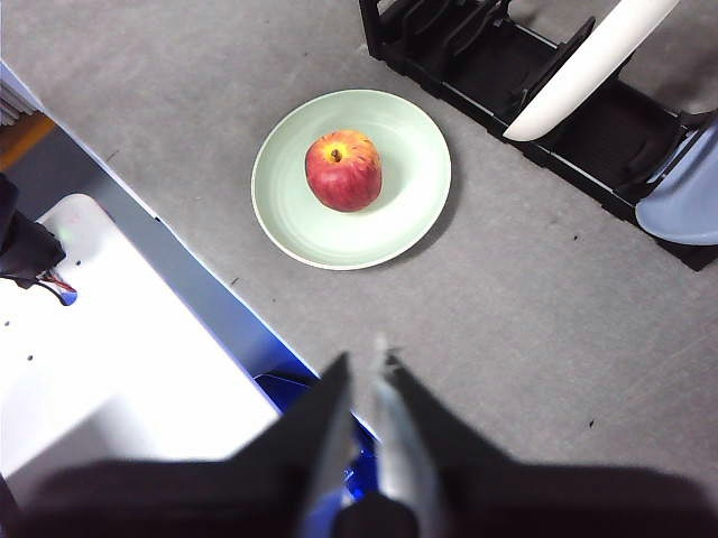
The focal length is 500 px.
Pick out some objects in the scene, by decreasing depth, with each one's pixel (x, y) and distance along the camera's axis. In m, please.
- black dish rack: [470, 55]; 0.543 m
- light green plate: [414, 152]; 0.515 m
- red apple: [342, 168]; 0.451 m
- white plate: [629, 24]; 0.322 m

